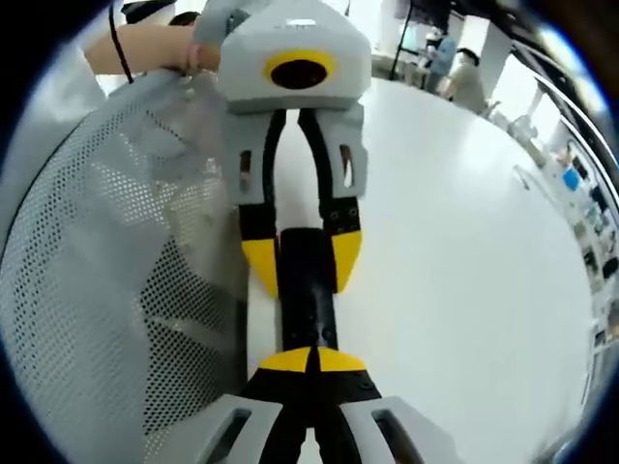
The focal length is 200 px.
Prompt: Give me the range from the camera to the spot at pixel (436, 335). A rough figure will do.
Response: From the lens, the spot at pixel (436, 335) is about 144 mm away.

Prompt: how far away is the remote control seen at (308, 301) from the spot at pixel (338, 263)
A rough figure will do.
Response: The distance of the spot at pixel (338, 263) from the remote control seen at (308, 301) is about 34 mm.

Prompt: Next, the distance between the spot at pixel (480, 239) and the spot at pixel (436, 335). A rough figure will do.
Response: As the crow flies, the spot at pixel (480, 239) to the spot at pixel (436, 335) is 148 mm.

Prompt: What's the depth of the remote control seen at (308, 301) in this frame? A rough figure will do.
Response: Along the camera's viewing axis, the remote control seen at (308, 301) is 141 mm out.

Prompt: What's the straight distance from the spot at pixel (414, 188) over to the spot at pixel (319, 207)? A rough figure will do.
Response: Going straight from the spot at pixel (414, 188) to the spot at pixel (319, 207) covers 154 mm.

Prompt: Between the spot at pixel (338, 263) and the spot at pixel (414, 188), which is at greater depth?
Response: Between the spot at pixel (414, 188) and the spot at pixel (338, 263), the one that lies farther from the camera is the spot at pixel (414, 188).

